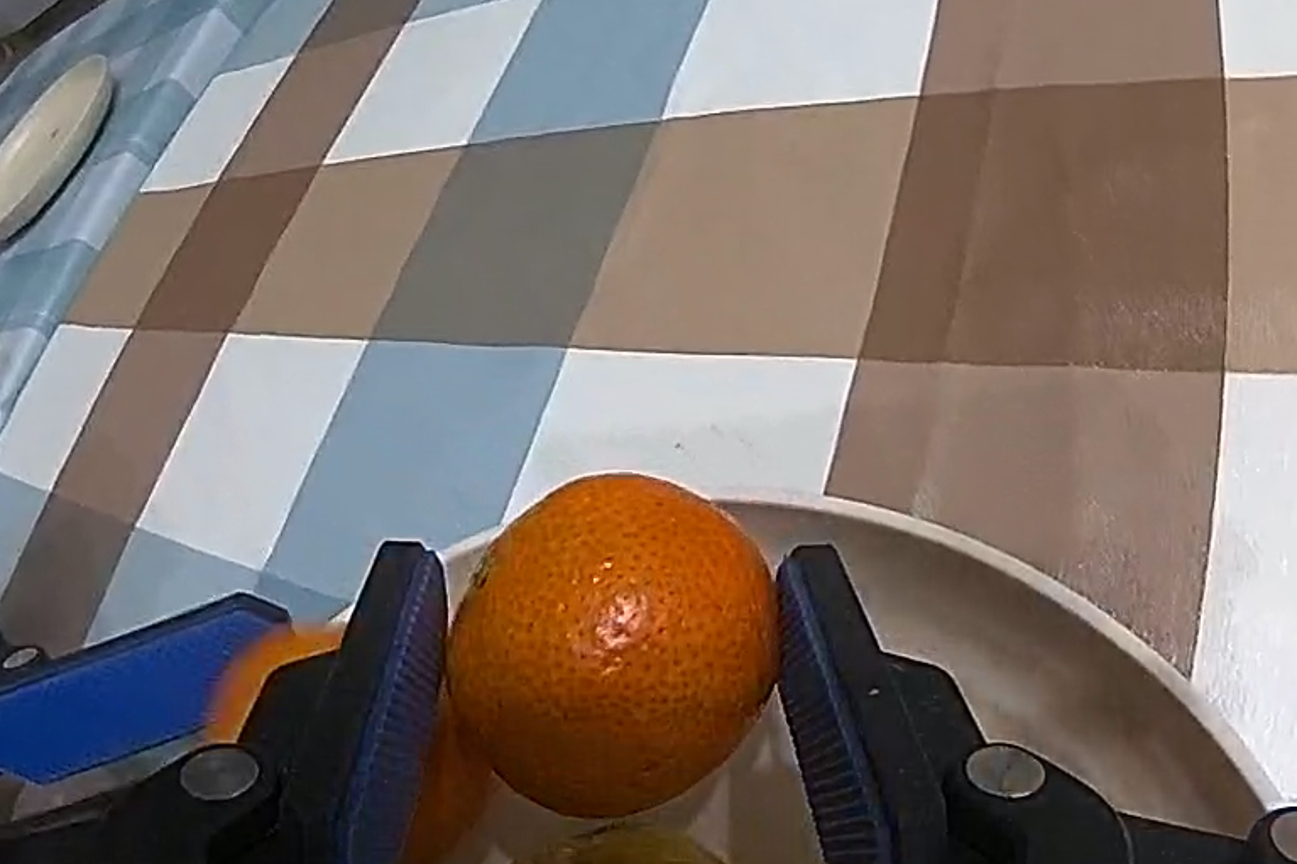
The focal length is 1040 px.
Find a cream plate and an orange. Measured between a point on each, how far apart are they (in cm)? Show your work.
Cream plate: at (36, 158), depth ≈ 76.6 cm
Orange: at (609, 653), depth ≈ 10.3 cm
Gap across the image ≈ 50.7 cm
Depth gap = 76.6 - 10.3 = 66.3 cm
Straight-line distance = √(gap across the image² + depth gap²) = √(50.7² + 66.3²) = 83.5 cm
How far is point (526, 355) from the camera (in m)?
0.225
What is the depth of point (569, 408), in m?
0.211
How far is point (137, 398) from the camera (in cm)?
30.8
